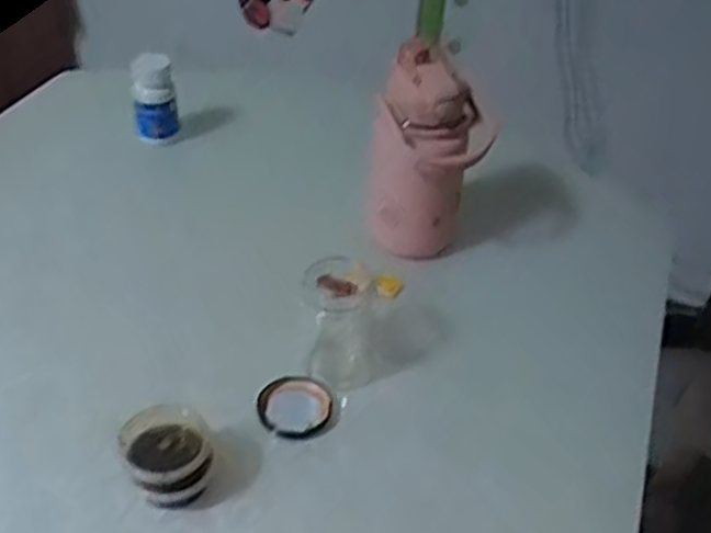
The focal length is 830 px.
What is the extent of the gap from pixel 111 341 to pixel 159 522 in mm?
215

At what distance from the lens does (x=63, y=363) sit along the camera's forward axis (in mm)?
782

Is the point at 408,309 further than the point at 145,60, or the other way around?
the point at 145,60

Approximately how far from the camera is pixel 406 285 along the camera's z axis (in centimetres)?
85.7

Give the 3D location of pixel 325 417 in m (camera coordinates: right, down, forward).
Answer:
(-0.026, 0.132, 0.732)

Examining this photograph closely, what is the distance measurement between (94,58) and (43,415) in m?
1.479

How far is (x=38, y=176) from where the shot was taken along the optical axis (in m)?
0.981

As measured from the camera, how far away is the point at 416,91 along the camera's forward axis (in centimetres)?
82.3

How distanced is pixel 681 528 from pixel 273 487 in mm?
726

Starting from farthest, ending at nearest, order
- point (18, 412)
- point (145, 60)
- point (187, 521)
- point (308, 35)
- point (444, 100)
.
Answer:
point (308, 35) → point (145, 60) → point (444, 100) → point (18, 412) → point (187, 521)

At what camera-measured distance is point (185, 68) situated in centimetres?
200.0

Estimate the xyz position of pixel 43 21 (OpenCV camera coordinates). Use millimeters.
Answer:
(-731, -575, 1982)

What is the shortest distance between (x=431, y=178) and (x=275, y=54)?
118.5 centimetres

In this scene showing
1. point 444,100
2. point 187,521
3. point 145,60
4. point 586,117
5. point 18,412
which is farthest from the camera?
point 586,117

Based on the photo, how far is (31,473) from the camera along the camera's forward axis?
2.239ft

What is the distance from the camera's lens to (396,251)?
0.893 metres

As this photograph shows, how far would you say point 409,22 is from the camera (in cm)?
172.5

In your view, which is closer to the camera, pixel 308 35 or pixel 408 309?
pixel 408 309

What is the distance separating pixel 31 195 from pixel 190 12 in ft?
3.581

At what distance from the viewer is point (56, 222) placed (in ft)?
3.109

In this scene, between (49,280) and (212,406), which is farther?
(49,280)

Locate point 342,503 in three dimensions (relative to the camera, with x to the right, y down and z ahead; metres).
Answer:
(-0.010, 0.192, 0.675)

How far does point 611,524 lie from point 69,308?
54.9 cm
